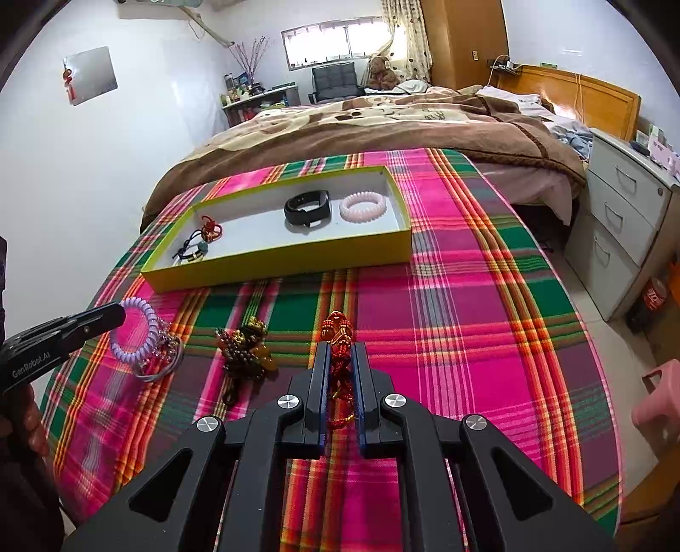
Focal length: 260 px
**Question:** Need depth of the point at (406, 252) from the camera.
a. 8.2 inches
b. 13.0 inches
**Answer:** a

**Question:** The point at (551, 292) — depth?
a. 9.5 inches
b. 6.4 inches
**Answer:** b

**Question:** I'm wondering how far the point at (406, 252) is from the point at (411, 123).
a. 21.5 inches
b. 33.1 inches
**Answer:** b

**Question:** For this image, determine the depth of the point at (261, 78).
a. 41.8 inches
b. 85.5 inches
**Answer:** b

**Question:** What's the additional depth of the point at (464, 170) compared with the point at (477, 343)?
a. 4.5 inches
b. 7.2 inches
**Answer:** b

